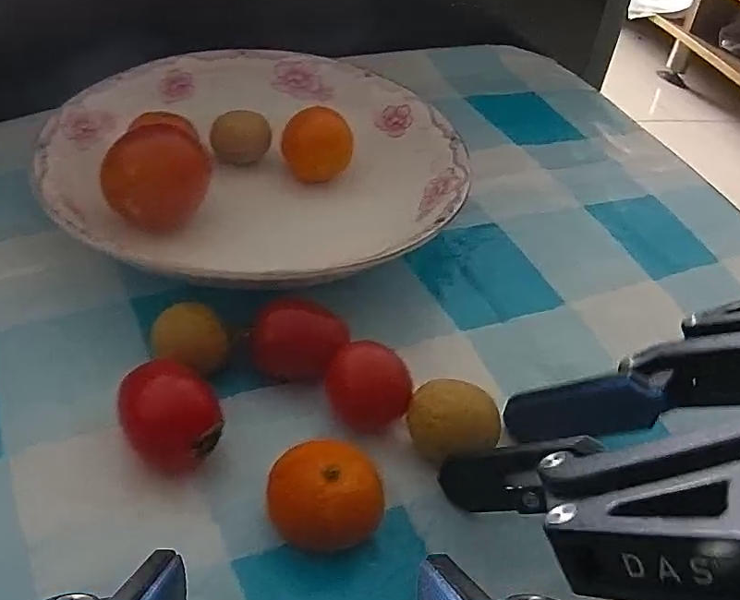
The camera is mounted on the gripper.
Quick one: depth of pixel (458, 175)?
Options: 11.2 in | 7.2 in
11.2 in
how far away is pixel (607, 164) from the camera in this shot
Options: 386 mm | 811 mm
386 mm
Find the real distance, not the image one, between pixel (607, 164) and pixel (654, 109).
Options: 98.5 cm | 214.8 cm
98.5 cm
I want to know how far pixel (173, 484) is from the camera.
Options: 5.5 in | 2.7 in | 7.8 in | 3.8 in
7.8 in
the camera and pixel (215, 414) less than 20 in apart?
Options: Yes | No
Yes
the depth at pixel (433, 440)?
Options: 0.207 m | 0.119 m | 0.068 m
0.207 m
